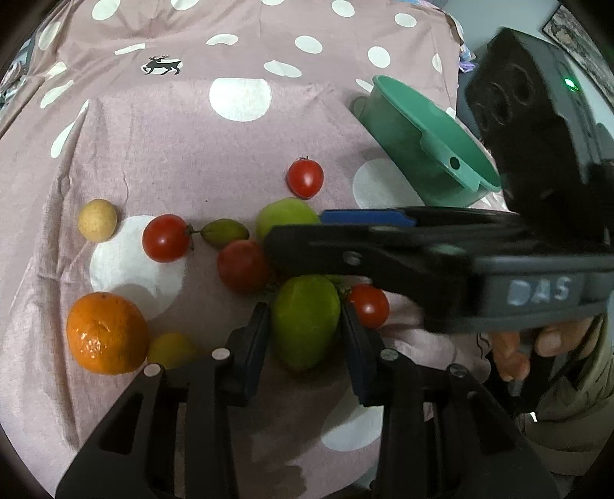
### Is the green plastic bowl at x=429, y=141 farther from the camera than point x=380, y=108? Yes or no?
no

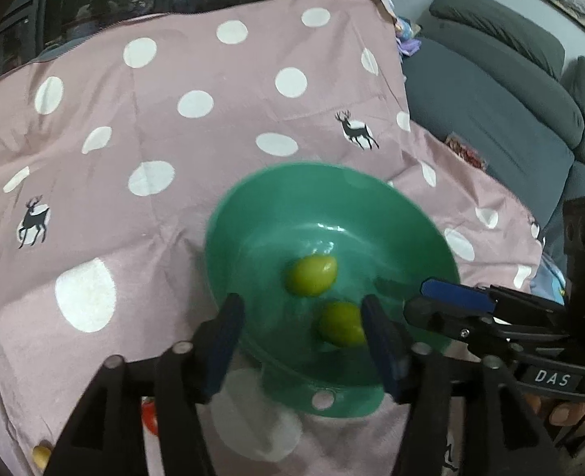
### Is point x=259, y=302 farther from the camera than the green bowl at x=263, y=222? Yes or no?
no

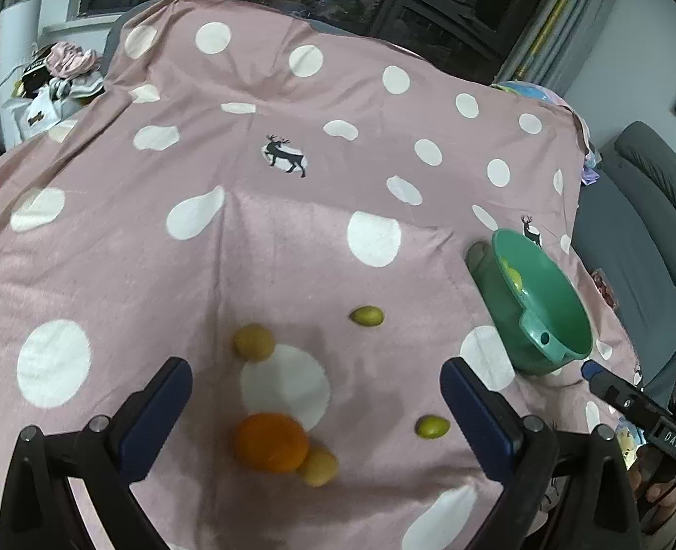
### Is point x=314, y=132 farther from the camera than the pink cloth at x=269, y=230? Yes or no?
yes

